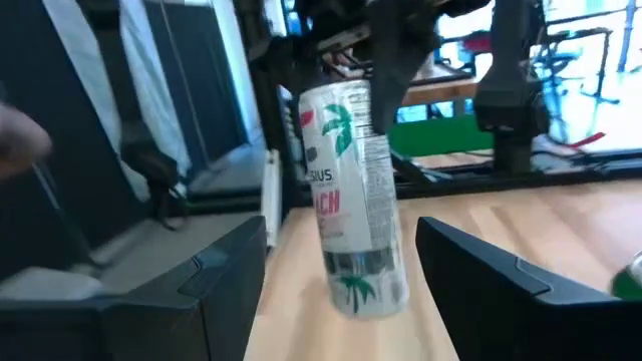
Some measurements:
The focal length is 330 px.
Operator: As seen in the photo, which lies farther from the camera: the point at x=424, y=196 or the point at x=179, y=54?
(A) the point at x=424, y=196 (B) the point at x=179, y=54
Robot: (B)
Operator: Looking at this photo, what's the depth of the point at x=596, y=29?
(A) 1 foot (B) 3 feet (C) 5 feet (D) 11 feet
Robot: (D)
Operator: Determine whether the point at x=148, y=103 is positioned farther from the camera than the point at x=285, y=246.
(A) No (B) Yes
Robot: (B)
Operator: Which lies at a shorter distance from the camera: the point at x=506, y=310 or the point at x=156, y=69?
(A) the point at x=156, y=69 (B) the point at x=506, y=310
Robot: (B)
